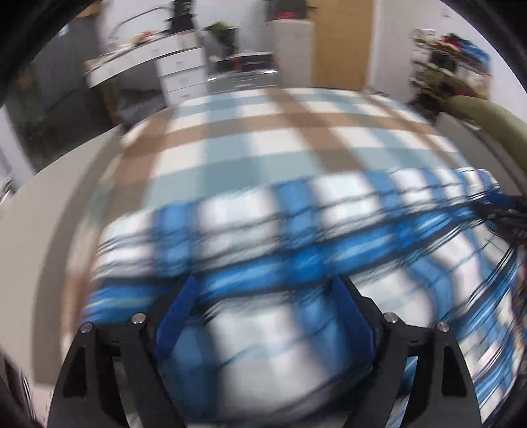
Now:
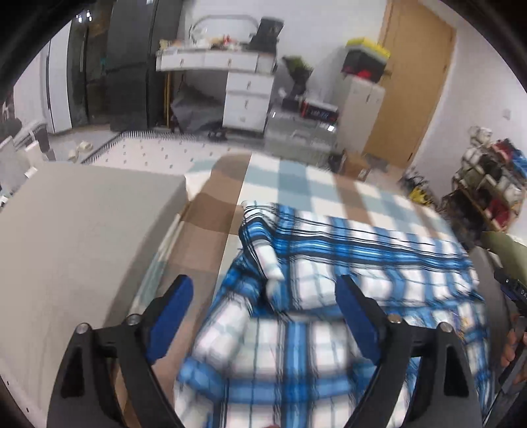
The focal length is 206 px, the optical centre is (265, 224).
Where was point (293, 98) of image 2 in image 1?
[225, 59]
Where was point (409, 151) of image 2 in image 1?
[361, 74]
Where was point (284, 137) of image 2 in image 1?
hidden
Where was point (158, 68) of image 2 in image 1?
[91, 85]
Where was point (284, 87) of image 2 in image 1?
[214, 53]
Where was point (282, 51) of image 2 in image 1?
[203, 24]
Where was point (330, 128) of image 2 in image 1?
[269, 72]
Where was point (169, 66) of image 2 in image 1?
[100, 78]
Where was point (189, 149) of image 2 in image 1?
hidden
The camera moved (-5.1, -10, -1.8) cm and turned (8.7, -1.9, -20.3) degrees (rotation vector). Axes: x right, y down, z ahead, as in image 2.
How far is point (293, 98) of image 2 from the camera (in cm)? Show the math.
In image 1: (225, 59)
Lens distortion: too large to triangulate
Estimated depth: about 115.4 cm
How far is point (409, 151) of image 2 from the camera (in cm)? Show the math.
In image 1: (361, 74)
Lens distortion: too large to triangulate
Estimated depth: about 177.2 cm
